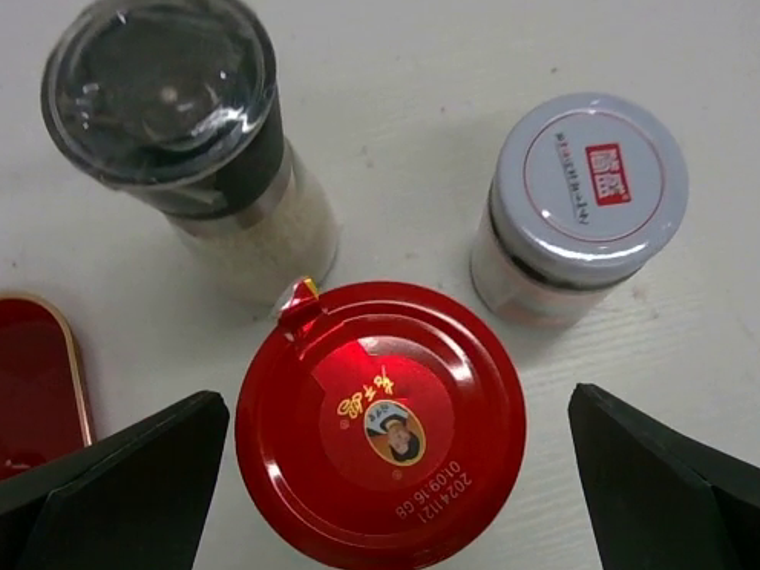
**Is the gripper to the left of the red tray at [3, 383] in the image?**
No

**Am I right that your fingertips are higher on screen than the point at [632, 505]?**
Yes

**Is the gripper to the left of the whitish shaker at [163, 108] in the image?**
No

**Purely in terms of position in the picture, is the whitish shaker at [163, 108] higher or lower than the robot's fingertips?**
Higher

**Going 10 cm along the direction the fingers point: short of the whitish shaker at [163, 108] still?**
No

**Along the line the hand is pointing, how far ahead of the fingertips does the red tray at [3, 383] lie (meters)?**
0.07 m

